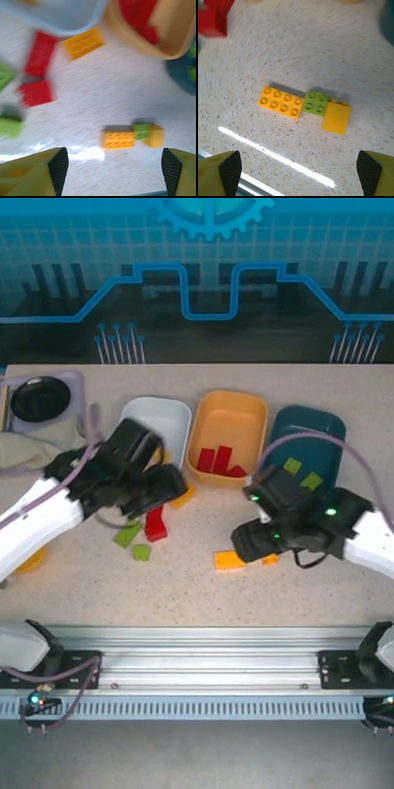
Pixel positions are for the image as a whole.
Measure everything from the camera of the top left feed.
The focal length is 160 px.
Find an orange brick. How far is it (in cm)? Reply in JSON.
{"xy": [83, 42], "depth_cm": 24.3}
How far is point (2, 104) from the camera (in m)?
0.224
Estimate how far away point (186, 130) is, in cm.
41.3
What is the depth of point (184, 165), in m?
0.067
